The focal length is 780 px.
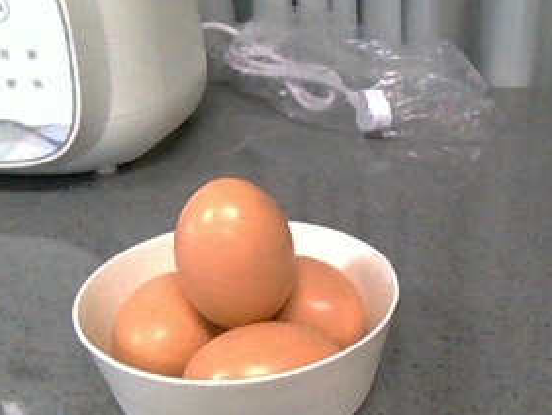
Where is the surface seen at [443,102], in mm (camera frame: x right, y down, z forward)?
(127, -79, 593)

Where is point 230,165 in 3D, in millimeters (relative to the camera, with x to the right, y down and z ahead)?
(-30, -28, 564)

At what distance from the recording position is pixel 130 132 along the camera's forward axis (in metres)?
0.520

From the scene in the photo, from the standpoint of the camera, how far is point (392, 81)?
591 mm

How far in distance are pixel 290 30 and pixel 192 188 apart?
24.1 cm

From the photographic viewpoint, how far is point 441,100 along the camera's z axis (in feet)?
1.944

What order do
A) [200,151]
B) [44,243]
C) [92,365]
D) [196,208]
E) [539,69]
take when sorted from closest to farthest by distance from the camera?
1. [196,208]
2. [92,365]
3. [44,243]
4. [200,151]
5. [539,69]

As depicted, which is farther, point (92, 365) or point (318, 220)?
point (318, 220)

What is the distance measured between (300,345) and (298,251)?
0.250ft

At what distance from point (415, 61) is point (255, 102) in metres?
0.158

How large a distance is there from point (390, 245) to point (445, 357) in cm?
11.3

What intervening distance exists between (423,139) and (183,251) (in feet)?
1.149

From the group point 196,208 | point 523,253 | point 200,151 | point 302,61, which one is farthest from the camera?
point 302,61

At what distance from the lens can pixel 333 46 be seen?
0.659m

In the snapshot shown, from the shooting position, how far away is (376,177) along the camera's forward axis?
0.529m

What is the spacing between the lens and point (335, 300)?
30.4cm

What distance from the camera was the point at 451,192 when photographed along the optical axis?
498 millimetres

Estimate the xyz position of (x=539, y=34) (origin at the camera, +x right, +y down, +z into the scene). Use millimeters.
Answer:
(245, -162, 721)

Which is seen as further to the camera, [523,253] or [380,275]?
[523,253]

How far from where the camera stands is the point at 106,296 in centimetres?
31.0

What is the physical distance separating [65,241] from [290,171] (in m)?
0.161

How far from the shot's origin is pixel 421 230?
45.0cm

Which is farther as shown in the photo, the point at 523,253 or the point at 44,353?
the point at 523,253
